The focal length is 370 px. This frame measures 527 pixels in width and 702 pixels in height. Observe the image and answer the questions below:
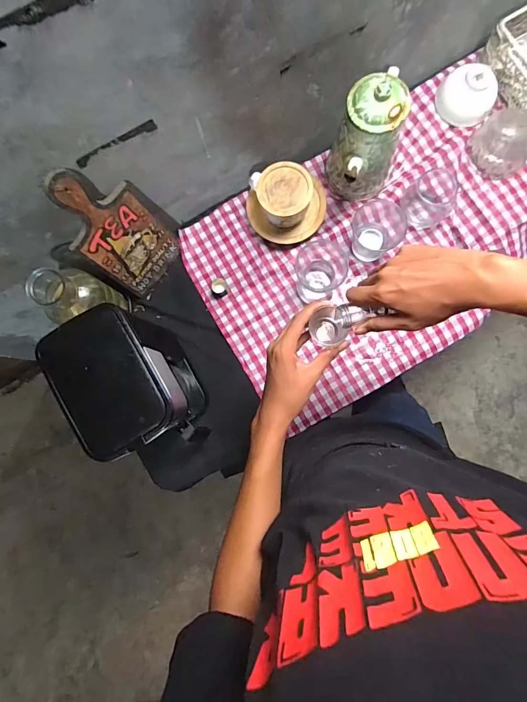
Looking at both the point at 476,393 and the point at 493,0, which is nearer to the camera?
the point at 493,0

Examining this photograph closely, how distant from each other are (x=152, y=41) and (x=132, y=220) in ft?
0.917

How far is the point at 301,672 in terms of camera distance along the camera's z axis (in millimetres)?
214

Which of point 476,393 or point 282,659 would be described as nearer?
point 282,659

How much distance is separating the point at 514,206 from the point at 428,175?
169 millimetres

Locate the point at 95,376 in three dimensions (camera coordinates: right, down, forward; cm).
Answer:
(-23.2, 3.6, 51.5)

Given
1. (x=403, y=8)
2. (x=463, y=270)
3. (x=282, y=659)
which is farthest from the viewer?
(x=403, y=8)

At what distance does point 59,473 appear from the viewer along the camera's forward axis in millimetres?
1459

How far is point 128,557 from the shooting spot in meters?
1.438

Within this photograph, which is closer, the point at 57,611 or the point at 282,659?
the point at 282,659

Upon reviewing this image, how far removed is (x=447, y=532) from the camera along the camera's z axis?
0.841 feet

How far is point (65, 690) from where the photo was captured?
1.414 metres

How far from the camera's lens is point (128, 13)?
1.294 ft

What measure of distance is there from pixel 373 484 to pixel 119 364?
0.361 metres

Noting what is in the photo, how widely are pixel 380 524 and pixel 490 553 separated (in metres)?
0.081

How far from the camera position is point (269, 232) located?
75.2 centimetres

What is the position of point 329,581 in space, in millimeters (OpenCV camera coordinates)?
(46, 162, 262)

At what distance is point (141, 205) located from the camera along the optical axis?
657 mm

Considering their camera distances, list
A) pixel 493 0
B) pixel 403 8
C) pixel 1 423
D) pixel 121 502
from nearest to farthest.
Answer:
pixel 403 8, pixel 493 0, pixel 121 502, pixel 1 423

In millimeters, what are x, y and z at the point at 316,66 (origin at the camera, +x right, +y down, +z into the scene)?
(84, -455, 596)

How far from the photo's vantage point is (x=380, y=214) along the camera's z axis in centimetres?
75.3

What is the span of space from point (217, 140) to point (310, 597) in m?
0.660

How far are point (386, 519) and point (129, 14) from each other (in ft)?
1.823
